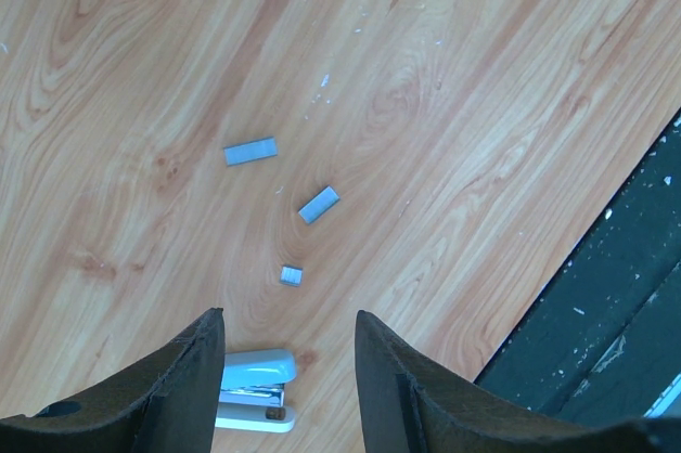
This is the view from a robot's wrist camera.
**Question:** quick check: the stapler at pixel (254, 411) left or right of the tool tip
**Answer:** left

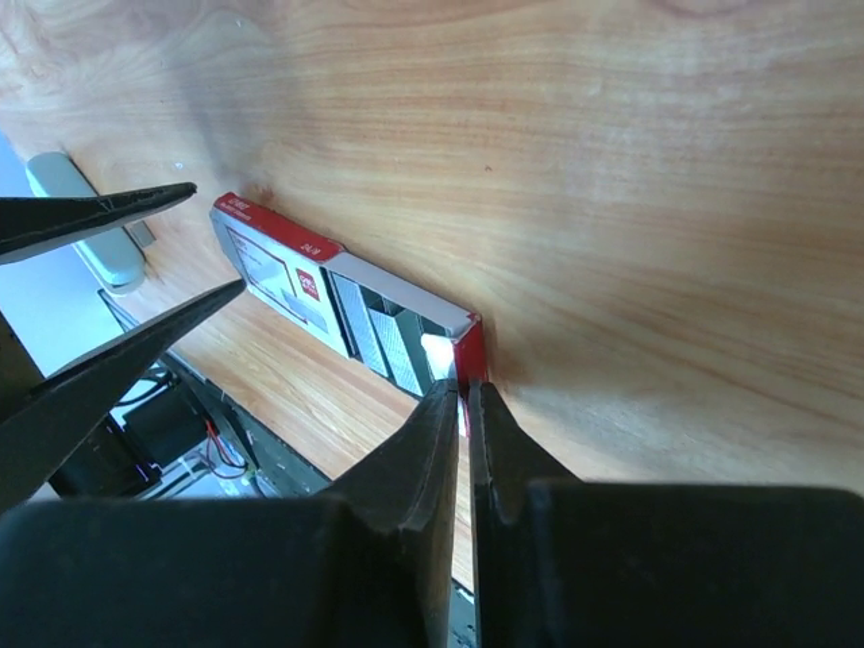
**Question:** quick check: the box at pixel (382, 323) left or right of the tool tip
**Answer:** left

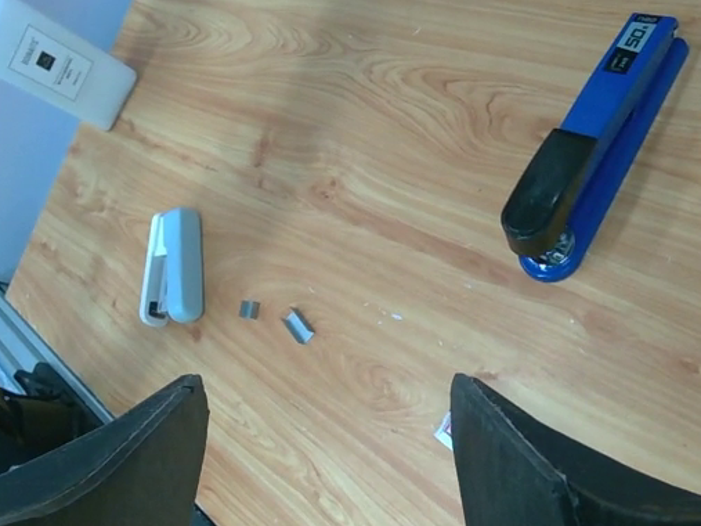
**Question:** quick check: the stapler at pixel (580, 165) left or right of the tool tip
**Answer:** right

